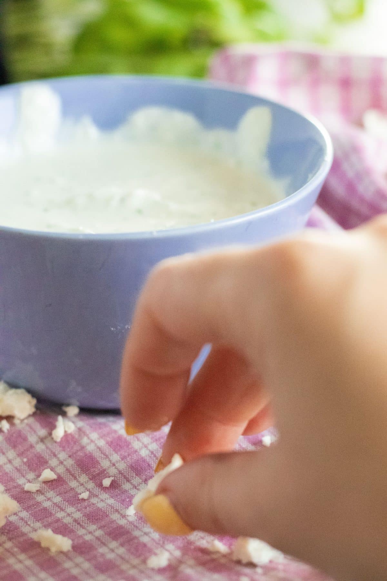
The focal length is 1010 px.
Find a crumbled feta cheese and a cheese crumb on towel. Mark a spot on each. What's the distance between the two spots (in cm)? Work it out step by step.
Crumbled feta cheese: pixel (156, 482), depth ≈ 31.7 cm
Cheese crumb on towel: pixel (254, 552), depth ≈ 33.3 cm
Difference in the image plane ≈ 4.1 cm
Depth difference = 33.3 - 31.7 = 1.6 cm
Total distance = √(difference in the image plane² + depth difference²) = √(4.1² + 1.6²) = 4.4 cm
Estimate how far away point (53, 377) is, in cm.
40.8
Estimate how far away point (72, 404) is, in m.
0.429
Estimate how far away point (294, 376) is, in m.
0.253
